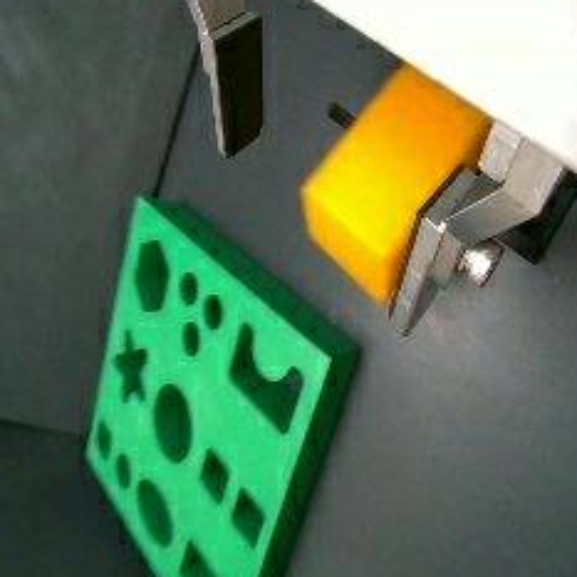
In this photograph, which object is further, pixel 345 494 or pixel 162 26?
pixel 162 26

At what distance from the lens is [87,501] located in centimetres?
46.2

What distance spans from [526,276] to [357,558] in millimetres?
198

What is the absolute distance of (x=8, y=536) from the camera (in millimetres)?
417

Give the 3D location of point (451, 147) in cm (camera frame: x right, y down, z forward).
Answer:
(7.3, -4.8, 17.3)

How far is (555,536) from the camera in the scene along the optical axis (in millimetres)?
226

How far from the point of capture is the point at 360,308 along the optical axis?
0.967ft

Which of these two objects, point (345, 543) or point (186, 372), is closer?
point (345, 543)

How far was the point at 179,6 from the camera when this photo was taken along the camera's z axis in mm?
365

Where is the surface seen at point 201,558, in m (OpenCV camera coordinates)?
(-0.082, 0.191, 0.363)

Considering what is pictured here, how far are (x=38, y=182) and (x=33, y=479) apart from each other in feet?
0.87

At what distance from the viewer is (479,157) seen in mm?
184

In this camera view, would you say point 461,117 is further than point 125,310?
No

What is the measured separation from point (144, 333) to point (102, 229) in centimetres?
12.3

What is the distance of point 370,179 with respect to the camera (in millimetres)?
174

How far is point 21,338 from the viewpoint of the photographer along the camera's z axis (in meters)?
0.45

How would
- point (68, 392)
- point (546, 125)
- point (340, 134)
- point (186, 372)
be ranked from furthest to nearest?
point (68, 392) → point (186, 372) → point (340, 134) → point (546, 125)

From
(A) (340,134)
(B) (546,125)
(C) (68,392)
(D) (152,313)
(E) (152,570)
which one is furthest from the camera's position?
(C) (68,392)

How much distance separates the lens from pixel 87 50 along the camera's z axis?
36.6cm

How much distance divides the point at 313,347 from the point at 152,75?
0.27m

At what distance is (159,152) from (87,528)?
33.2cm

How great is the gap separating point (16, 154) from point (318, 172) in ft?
1.18

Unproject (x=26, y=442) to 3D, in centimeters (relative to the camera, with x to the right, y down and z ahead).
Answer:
(-32.9, 14.5, 48.2)
